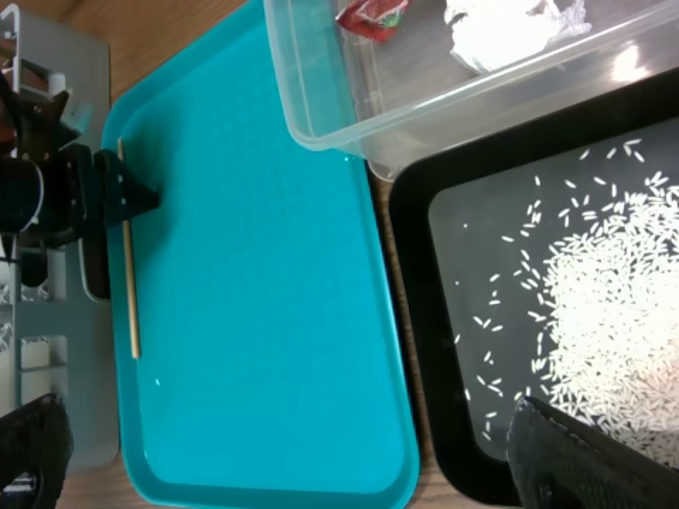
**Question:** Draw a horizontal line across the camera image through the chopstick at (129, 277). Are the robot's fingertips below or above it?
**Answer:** Below

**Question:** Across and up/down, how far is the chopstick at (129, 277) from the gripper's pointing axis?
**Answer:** Left by 6.6 inches and down by 5.9 inches

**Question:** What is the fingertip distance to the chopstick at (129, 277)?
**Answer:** ~16.4 inches

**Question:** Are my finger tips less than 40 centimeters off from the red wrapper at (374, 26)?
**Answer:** Yep

